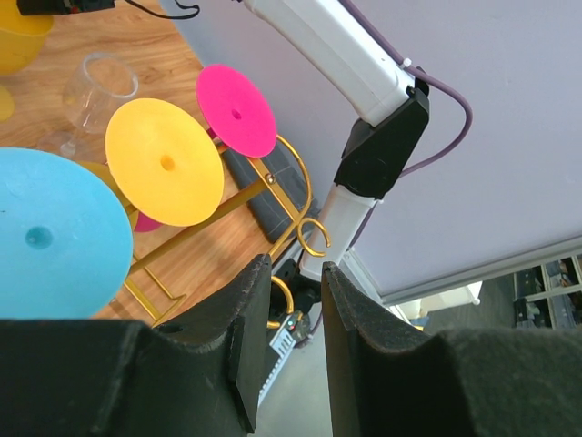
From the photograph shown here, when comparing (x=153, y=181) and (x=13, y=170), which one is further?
(x=153, y=181)

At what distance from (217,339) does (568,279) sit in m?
5.865

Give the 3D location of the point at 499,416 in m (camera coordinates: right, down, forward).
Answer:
(0.017, 0.016, 0.029)

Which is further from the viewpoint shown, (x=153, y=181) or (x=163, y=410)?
(x=153, y=181)

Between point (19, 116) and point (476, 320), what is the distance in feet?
13.064

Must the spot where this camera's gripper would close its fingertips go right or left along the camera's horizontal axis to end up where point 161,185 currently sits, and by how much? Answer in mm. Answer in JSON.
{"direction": "left", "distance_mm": 72}

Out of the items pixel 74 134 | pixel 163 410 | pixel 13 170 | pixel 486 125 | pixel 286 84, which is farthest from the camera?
pixel 286 84

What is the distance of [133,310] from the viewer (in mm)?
485

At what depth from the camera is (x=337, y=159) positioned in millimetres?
821

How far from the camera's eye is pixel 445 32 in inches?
24.22

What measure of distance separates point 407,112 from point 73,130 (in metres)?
0.477

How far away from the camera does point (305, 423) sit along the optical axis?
0.618 meters

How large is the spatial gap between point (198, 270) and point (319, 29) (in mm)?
409

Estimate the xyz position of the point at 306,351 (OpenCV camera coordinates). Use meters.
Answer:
(0.018, 0.251, 0.684)

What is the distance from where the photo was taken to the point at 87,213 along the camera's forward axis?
0.156m

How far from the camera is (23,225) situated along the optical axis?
0.449ft

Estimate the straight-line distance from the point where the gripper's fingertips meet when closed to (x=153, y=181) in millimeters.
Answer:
92

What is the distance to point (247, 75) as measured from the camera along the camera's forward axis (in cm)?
82.0

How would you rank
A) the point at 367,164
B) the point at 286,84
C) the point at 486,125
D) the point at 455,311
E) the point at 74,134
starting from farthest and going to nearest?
the point at 455,311 > the point at 286,84 > the point at 486,125 > the point at 74,134 > the point at 367,164

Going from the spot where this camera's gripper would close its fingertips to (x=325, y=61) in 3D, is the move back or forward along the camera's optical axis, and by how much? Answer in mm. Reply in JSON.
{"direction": "forward", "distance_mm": 189}

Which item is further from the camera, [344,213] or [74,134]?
[74,134]

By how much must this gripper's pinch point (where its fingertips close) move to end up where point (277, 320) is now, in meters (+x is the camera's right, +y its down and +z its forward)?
(-0.034, 0.162, 0.505)

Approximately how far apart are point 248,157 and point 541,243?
2.296 feet

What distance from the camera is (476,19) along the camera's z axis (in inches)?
23.10

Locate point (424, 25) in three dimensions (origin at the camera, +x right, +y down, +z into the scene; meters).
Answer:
(0.227, -0.348, 0.625)

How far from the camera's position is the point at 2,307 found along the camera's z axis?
0.403ft

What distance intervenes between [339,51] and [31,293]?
0.304 m
